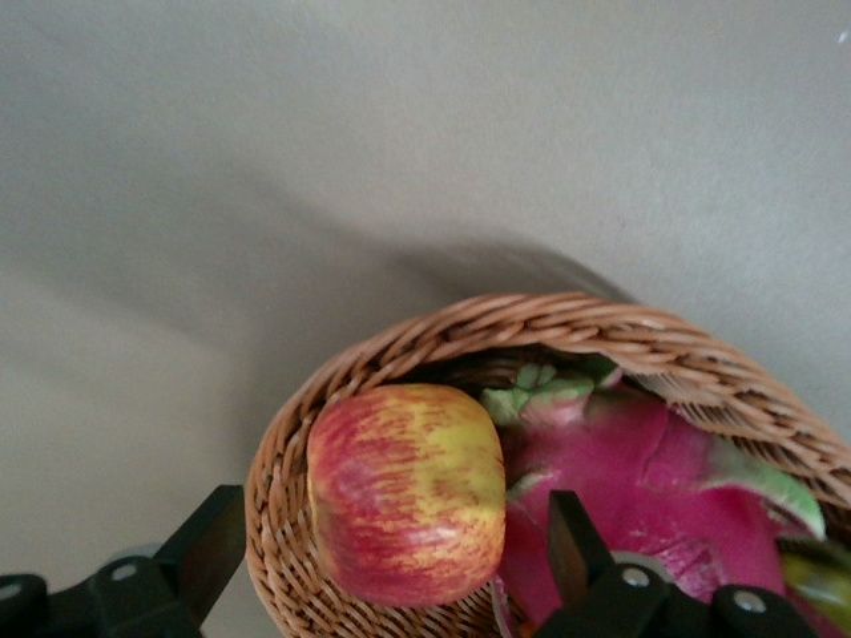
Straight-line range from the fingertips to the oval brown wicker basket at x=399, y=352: 5.5 centimetres.
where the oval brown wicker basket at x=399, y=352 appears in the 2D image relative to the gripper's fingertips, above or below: Above.
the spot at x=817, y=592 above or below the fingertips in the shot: Below.
